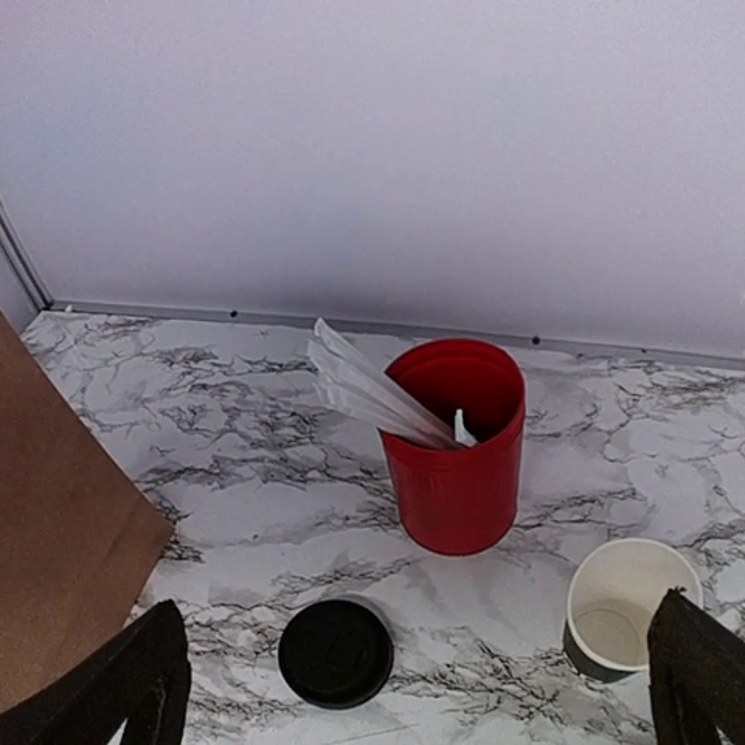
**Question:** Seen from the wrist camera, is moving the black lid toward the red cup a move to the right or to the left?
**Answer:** right

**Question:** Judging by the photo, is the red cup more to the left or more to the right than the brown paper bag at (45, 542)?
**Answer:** right

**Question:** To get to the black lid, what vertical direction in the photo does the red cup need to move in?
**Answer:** down

